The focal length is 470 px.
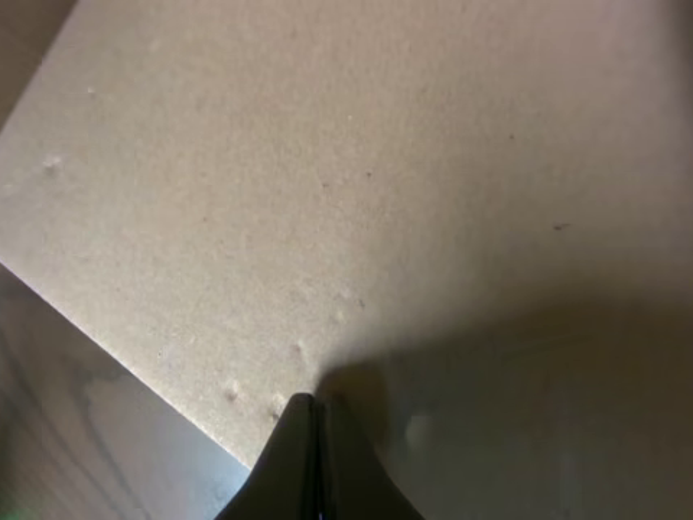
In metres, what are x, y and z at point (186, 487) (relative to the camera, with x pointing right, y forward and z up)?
(-0.083, 0.238, -0.118)

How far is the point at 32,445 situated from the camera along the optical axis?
0.878ft

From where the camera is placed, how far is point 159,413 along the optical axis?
24.3cm

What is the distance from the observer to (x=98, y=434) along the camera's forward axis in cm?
25.4

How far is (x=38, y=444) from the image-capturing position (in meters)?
0.266

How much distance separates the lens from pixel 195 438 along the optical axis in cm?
23.7

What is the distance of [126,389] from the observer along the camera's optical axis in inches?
9.80

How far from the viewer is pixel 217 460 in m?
0.233

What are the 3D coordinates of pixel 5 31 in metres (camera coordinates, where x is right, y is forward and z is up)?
(-0.215, 0.277, 0.144)

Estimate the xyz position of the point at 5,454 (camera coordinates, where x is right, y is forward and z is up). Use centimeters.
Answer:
(-21.1, 27.4, -12.0)

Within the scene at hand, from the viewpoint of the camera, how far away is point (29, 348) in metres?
0.269

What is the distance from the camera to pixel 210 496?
0.768 ft
